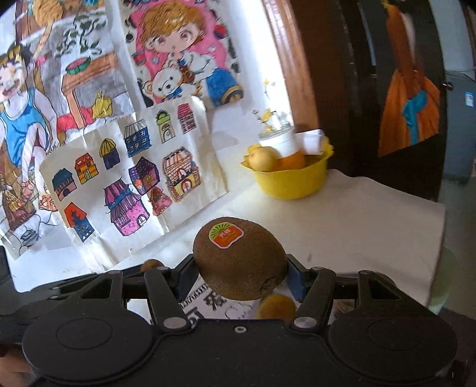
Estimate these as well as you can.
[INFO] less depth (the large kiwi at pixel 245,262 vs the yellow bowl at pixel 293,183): large kiwi
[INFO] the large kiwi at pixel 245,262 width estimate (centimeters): 5.3
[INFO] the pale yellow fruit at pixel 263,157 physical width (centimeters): 5.9
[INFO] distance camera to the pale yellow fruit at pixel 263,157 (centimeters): 43.0
